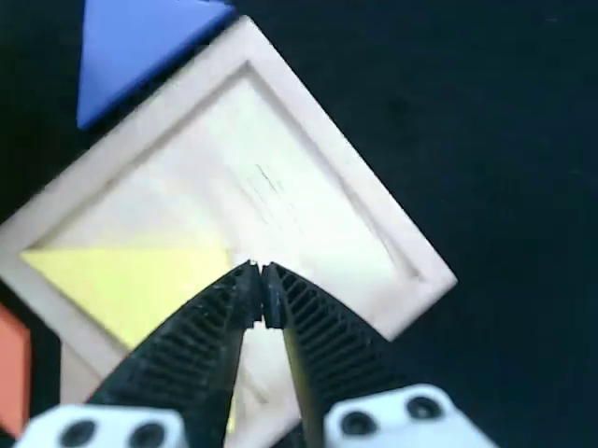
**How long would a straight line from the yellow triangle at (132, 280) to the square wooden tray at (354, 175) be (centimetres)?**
Approximately 9.3 cm.

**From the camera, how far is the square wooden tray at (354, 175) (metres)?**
The depth is 0.166 m.

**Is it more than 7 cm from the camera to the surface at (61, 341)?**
Yes

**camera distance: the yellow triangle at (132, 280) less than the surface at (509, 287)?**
Yes

